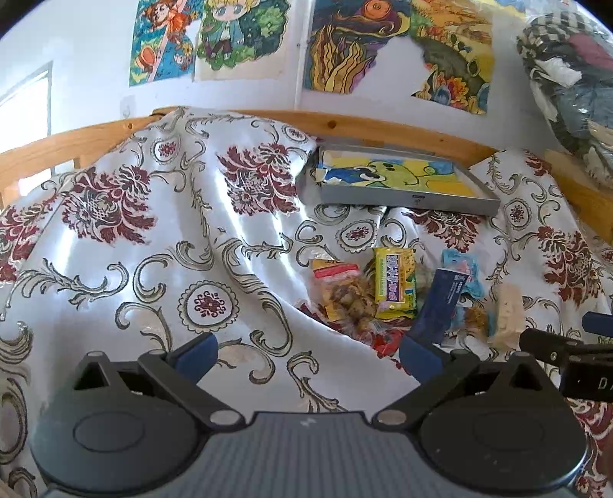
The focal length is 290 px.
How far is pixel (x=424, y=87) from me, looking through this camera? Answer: approximately 61.4 cm
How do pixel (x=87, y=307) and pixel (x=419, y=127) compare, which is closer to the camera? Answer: pixel (x=87, y=307)
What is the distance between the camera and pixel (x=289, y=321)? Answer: approximately 25.9 cm
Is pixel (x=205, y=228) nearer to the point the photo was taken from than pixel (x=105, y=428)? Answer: no
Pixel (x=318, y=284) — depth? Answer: approximately 35.2 cm
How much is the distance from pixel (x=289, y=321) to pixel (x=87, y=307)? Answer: approximately 19.2 cm
